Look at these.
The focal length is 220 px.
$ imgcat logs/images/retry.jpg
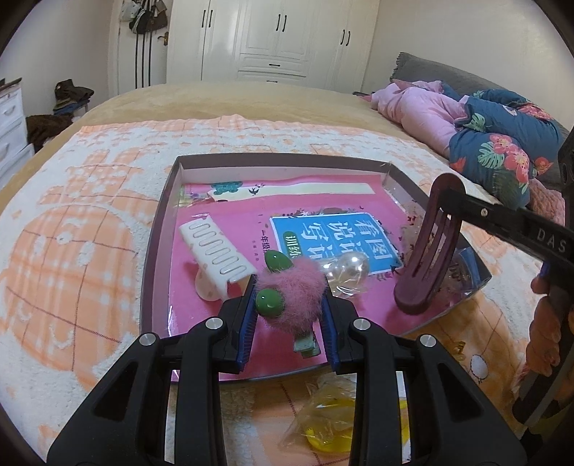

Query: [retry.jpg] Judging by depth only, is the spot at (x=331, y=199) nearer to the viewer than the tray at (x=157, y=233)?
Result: No.
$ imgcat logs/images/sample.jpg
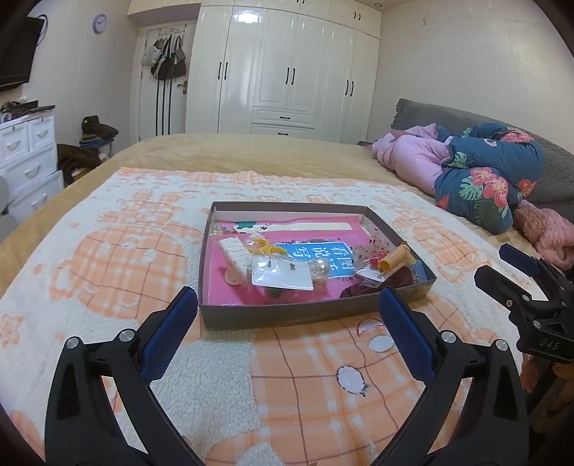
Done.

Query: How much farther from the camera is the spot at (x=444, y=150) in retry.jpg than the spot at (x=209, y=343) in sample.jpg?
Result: 0.418 meters.
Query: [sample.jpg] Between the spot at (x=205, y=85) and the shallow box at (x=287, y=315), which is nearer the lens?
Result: The shallow box at (x=287, y=315).
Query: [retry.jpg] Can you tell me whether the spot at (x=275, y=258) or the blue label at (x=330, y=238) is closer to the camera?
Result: The spot at (x=275, y=258).
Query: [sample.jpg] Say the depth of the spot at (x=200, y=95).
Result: 2.061 meters.
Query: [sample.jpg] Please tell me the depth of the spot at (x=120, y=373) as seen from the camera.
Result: 0.042 meters.
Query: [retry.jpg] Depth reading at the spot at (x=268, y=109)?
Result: 0.580 meters.
